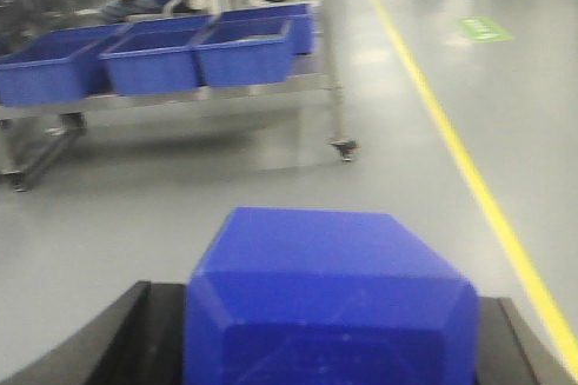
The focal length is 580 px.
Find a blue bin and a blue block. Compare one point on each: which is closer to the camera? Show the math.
Blue bin: pixel (238, 52), depth ≈ 220.6 cm
Blue block: pixel (330, 329), depth ≈ 7.6 cm
Depths: 7.6 < 220.6
Closer to the camera: blue block
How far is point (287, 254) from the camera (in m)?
0.091
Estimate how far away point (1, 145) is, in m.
2.509
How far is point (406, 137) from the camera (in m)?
2.559
